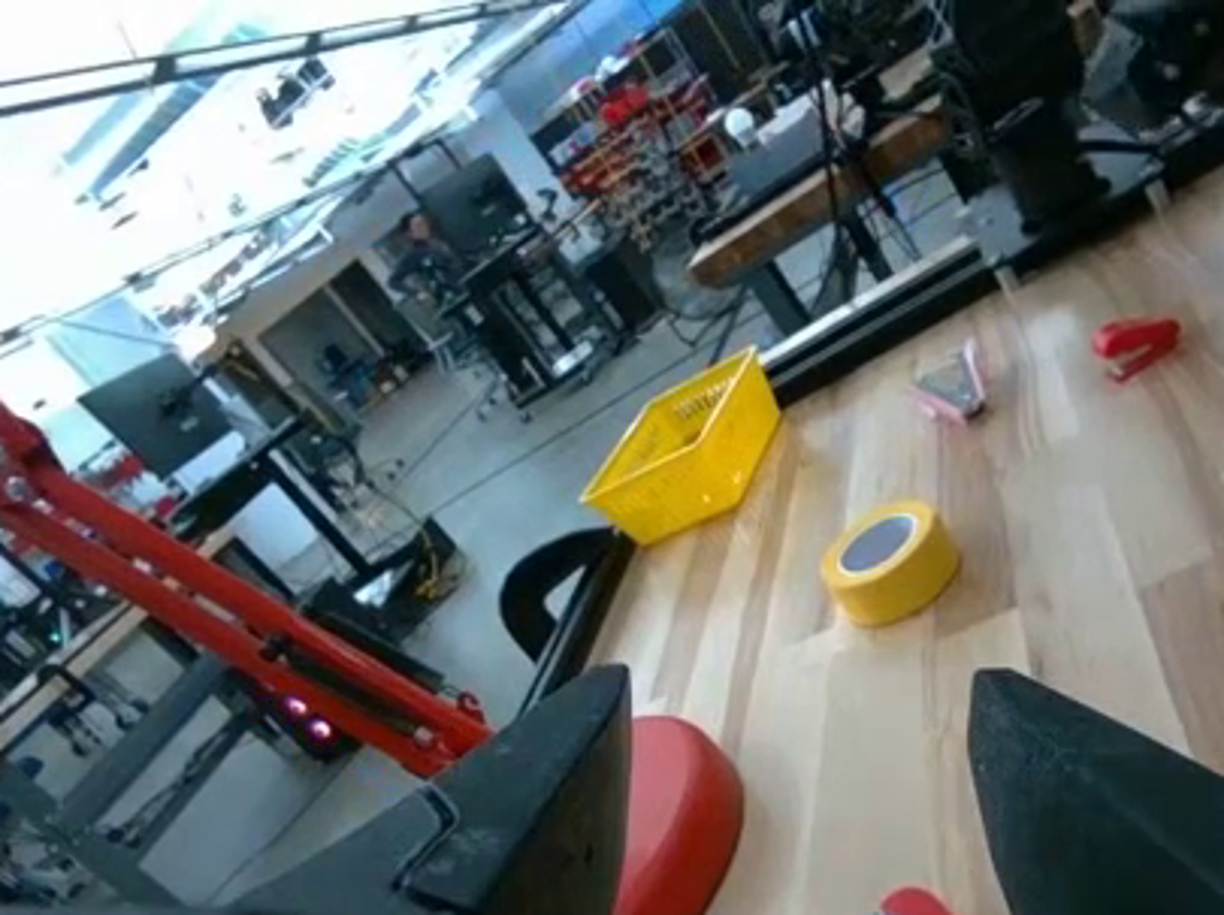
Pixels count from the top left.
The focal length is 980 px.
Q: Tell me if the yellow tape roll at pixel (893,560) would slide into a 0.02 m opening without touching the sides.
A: nope
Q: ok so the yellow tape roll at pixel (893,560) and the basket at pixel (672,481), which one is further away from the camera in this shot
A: The basket is deeper.
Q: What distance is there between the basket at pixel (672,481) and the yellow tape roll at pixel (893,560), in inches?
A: I get 10.4 in.
